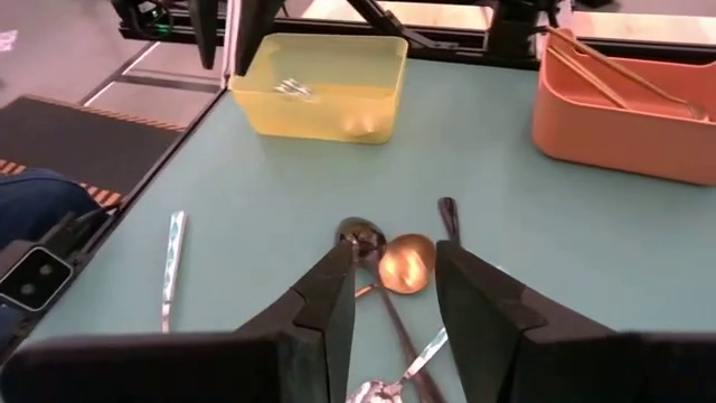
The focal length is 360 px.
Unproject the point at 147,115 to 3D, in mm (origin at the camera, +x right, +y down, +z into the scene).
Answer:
(-1181, -481, 2044)

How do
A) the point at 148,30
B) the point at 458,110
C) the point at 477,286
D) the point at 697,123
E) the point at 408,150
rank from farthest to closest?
the point at 148,30, the point at 458,110, the point at 408,150, the point at 697,123, the point at 477,286

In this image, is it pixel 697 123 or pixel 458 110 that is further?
pixel 458 110

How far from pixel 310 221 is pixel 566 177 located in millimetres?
263

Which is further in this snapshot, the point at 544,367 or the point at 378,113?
the point at 378,113

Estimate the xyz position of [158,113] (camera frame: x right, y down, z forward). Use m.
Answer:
(-1.115, -0.493, 2.043)

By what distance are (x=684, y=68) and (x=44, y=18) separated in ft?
13.660

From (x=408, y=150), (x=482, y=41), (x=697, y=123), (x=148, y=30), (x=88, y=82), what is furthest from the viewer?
(x=88, y=82)

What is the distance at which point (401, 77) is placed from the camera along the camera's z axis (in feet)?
1.286

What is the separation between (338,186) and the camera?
0.384 metres

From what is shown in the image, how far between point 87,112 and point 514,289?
8.352ft

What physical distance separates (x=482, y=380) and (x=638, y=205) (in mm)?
356

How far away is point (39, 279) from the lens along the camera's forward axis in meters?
0.299

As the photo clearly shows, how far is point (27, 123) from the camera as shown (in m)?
2.012

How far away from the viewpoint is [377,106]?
37.2cm

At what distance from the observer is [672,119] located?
0.290 meters

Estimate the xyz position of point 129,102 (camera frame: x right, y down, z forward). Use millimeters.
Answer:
(-1348, -586, 2145)

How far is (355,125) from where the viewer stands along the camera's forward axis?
0.399 metres

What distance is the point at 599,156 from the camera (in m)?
0.351

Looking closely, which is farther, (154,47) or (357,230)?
(154,47)

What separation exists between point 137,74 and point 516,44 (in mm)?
2569

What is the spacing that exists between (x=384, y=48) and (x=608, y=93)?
0.831 feet

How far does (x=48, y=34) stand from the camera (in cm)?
280.3
